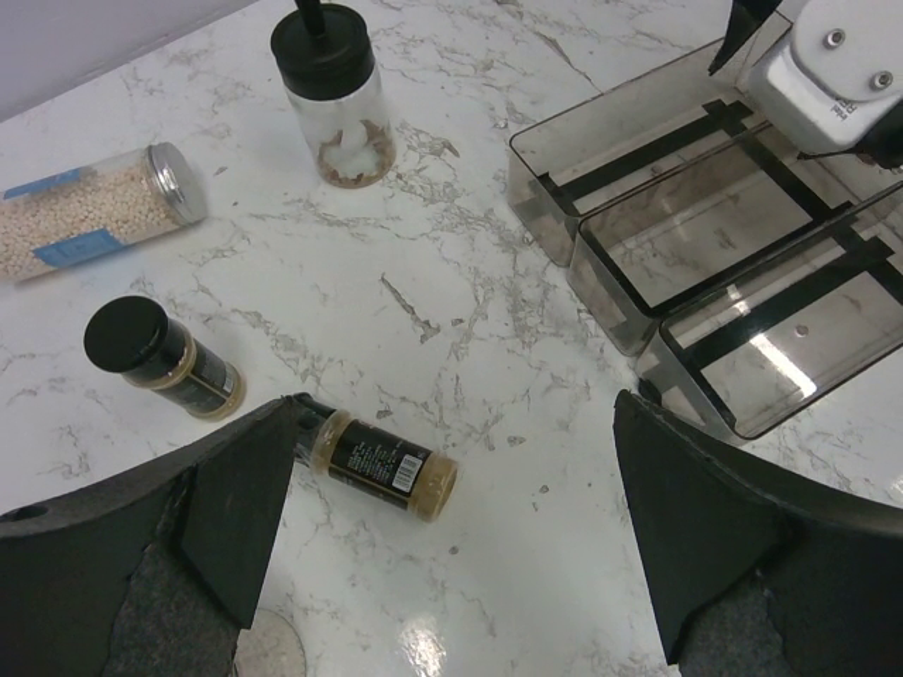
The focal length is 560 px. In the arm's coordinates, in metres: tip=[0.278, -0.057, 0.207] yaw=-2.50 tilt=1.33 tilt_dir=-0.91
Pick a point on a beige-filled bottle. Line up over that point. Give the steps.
Beige-filled bottle: at (343, 447)
Spot straight below the gripper: (488, 516)
Error right in the picture: about -0.079 m
Error up in the picture: about 0.033 m
Picture right, in the arm's axes = (cos(yaw), sin(yaw)) = (cos(-2.50), sin(-2.50)) = (-0.801, -0.598)
Picture up, in the arm's axes = (-sin(yaw), cos(yaw)) = (0.598, -0.801)
Move = error right * picture right + error up * picture up = -0.079 * (-0.801, -0.598) + 0.033 * (0.598, -0.801) = (0.083, 0.021) m
Goal = tip + move = (0.278, -0.057) + (0.083, 0.021) = (0.361, -0.036) m
Distance to move = sqrt(0.083^2 + 0.021^2) = 0.086 m
Already lined up (within 0.02 m)? 0.086 >= 0.02, so no
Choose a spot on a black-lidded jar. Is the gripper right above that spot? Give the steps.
Black-lidded jar: at (133, 339)
Spot straight below the gripper: (488, 516)
Error right in the picture: about -0.167 m
Error up in the picture: about 0.070 m
Picture right, in the arm's axes = (cos(yaw), sin(yaw)) = (cos(-2.50), sin(-2.50)) = (-0.801, -0.598)
Picture up, in the arm's axes = (-sin(yaw), cos(yaw)) = (0.598, -0.801)
Move = error right * picture right + error up * picture up = -0.167 * (-0.801, -0.598) + 0.070 * (0.598, -0.801) = (0.176, 0.044) m
Goal = tip + move = (0.278, -0.057) + (0.176, 0.044) = (0.454, -0.013) m
Distance to move = sqrt(0.176^2 + 0.044^2) = 0.181 m
Lined up (within 0.02 m)? 0.181 >= 0.02, so no
